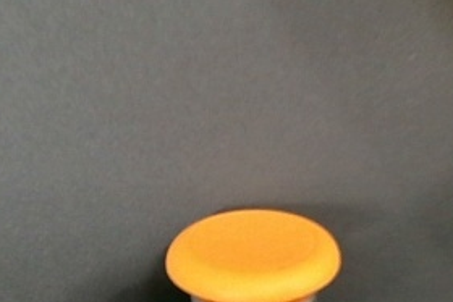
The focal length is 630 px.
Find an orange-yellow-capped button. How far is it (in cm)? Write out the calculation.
Pixel: (249, 259)
Edges: (167, 260), (340, 260)
Apparent span = 340 − 167 = 173 px
Physical span ≈ 4.0 cm
Distance = focal length × physical span / apparent span = 630 × 4.0 / 173 = 14.6 cm
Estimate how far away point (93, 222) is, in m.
0.156
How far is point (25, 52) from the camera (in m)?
0.145
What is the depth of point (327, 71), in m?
0.154
